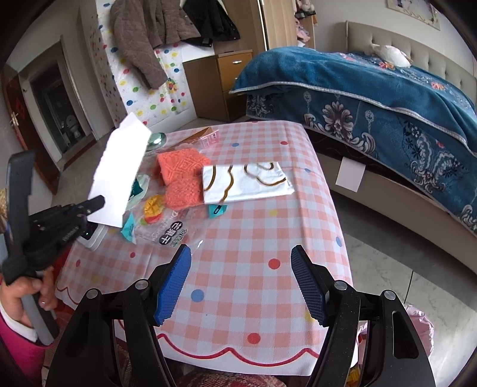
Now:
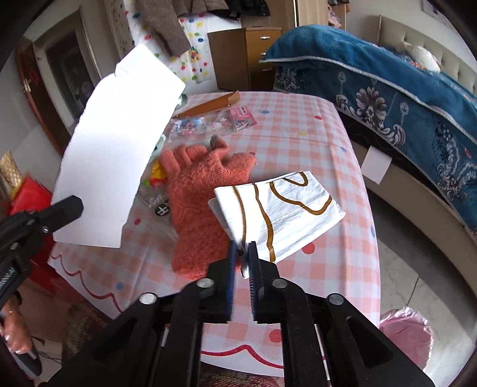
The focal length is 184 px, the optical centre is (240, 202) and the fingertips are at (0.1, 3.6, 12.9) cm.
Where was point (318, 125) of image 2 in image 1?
[284, 151]
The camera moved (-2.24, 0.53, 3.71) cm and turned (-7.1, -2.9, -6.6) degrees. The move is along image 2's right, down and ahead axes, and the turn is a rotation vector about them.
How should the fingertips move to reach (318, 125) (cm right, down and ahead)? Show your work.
In image 1: (284, 151)
Lens distortion: too large to triangulate
Depth ≈ 27.1 cm
Right of the camera ≈ 13.1 cm
Down from the camera ≈ -13.0 cm
Offset = (right, down, depth) − fingertips = (13.1, -13.0, 27.1) − (0.1, 3.6, 12.9) = (13.0, -16.6, 14.2) cm
Between the fingers? no
